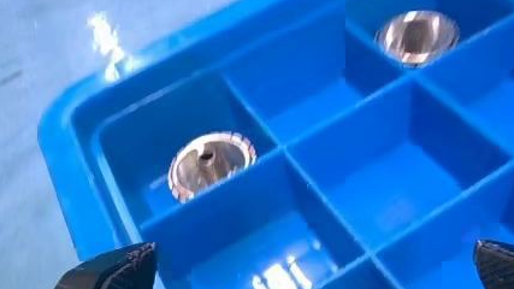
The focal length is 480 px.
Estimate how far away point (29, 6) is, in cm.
32.1
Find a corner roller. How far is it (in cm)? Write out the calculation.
Position in the image: (210, 161)
Edges: (168, 182), (244, 138)
Apparent size = sqrt((244 - 168)^2 + (182 - 138)^2) = 88 px
Actual size: about 3.2 cm
Distance from the camera = focal length * actual size / apparent size = 480 * 3.2 / 88 = 17.5 cm
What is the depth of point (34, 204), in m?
0.216
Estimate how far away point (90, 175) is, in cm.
14.8
